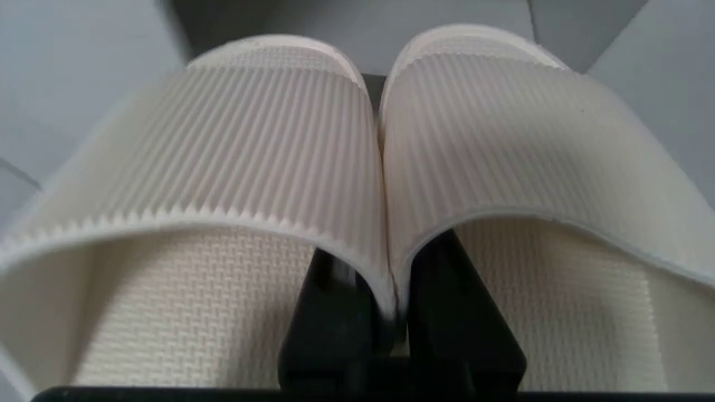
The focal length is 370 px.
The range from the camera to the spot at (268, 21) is 36.2 cm.
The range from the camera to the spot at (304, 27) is 35.9 cm.
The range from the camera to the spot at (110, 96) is 27.6 cm.
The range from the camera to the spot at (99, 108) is 28.9 cm.
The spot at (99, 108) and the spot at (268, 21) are 17.4 cm apart.
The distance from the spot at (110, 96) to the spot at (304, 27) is 18.5 cm.
